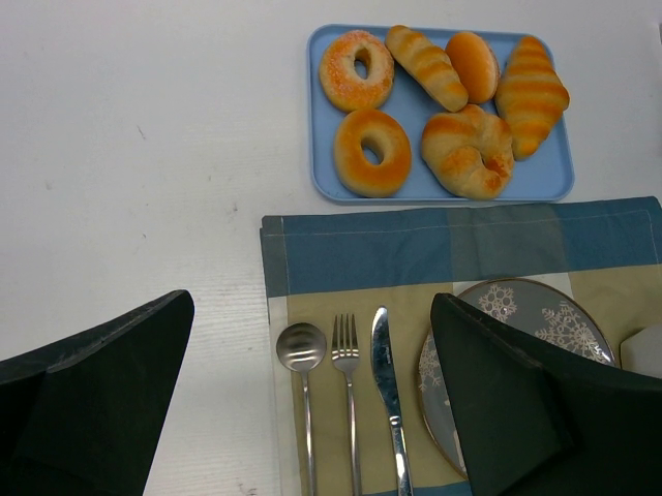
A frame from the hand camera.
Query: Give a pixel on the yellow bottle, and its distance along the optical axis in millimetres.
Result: Yellow bottle not found.
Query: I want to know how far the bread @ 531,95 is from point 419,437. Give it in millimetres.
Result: 383 mm.
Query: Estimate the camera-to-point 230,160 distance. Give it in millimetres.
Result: 433 mm.
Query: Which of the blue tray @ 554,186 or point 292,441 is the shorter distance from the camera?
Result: Point 292,441.
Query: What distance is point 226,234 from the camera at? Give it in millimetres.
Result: 416 mm.
